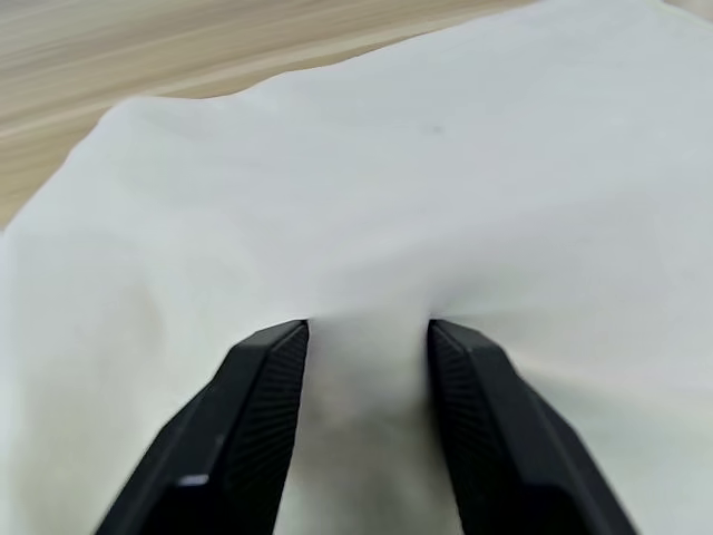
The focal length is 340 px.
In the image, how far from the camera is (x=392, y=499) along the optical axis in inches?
3.15

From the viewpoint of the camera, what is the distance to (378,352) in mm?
93

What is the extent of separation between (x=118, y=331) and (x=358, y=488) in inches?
3.21

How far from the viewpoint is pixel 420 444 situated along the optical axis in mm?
85

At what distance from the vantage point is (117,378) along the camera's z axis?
95 mm

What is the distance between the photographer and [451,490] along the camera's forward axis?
0.267 ft

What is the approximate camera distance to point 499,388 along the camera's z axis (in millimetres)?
63

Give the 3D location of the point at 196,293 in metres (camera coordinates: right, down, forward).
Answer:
(-0.051, 0.001, 0.104)

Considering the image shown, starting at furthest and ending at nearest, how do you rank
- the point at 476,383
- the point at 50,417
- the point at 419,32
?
the point at 419,32 > the point at 50,417 > the point at 476,383

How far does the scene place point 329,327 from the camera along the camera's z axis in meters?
0.095

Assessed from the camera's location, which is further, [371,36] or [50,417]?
[371,36]

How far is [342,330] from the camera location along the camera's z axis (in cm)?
9.5

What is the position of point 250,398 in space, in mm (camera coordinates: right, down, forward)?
(-20, 20, 61)

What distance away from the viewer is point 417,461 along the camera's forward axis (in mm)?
83

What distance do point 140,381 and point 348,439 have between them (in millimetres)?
60

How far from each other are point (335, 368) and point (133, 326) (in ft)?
0.205

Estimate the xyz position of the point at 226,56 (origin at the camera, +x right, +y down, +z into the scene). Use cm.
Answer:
(-7.4, -12.7, 18.4)

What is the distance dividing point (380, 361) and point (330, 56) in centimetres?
17.0

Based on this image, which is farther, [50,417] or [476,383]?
[50,417]

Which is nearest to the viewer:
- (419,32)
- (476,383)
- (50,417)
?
(476,383)

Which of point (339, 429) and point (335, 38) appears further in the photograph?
point (335, 38)

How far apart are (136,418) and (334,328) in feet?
0.191

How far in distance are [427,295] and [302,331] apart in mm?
37
